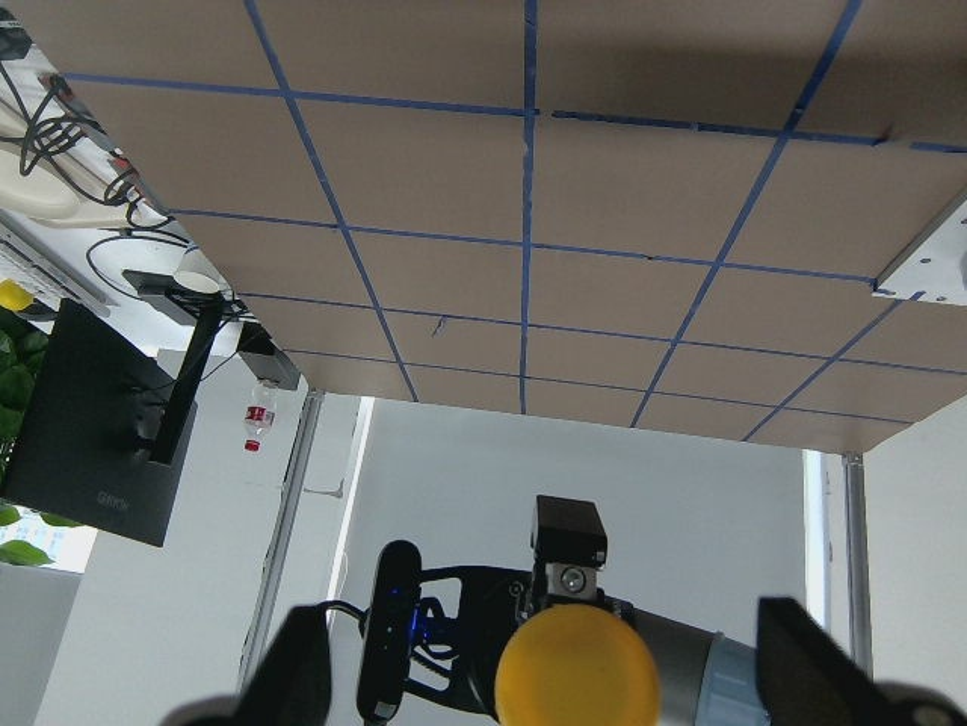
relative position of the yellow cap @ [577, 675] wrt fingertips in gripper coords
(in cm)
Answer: Estimate: 2cm to the right, 7cm down and 9cm forward.
